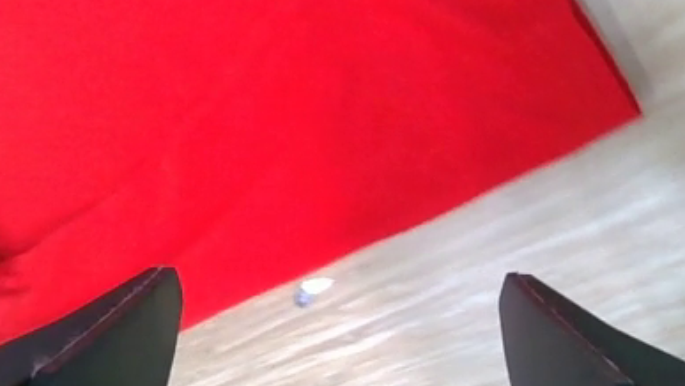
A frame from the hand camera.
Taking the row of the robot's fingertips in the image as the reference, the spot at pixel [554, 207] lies above it.
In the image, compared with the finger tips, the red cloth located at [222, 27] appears higher.
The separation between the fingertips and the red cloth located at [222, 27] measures 20.2 centimetres.
